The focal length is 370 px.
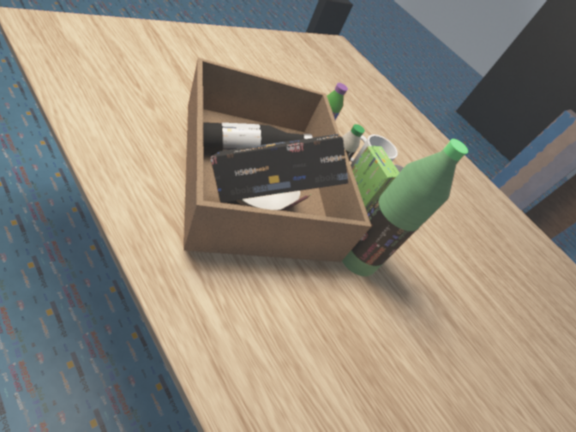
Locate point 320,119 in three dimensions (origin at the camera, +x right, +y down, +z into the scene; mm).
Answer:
(77, -230, 884)

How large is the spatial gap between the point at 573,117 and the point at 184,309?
208.4 cm

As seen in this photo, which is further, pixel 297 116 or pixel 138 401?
pixel 138 401

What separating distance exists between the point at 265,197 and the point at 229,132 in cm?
14.8

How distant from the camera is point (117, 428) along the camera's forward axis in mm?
1069

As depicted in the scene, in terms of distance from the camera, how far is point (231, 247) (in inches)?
25.19

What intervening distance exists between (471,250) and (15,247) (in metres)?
1.407

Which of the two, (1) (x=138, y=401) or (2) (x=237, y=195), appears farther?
(1) (x=138, y=401)

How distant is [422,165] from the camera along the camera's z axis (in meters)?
0.568

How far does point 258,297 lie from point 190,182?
22.5 cm

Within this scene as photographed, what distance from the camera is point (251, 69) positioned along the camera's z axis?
107.2 centimetres

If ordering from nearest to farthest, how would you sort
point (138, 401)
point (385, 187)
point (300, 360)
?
1. point (300, 360)
2. point (385, 187)
3. point (138, 401)

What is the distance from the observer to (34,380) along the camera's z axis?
107.5cm

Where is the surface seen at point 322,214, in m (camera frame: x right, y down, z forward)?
(0.075, -0.003, 0.798)

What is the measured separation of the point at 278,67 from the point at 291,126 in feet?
0.984

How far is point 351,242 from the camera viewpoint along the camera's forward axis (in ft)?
2.239

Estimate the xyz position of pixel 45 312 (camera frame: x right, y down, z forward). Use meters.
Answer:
(-0.741, 0.295, 1.189)

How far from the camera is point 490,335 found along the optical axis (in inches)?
29.84

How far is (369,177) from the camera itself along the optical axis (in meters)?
0.724

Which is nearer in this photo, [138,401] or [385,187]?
[385,187]

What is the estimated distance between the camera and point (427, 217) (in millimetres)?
602

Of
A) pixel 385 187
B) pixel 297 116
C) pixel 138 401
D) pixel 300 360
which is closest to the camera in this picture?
pixel 300 360

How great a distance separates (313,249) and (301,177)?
0.492 feet
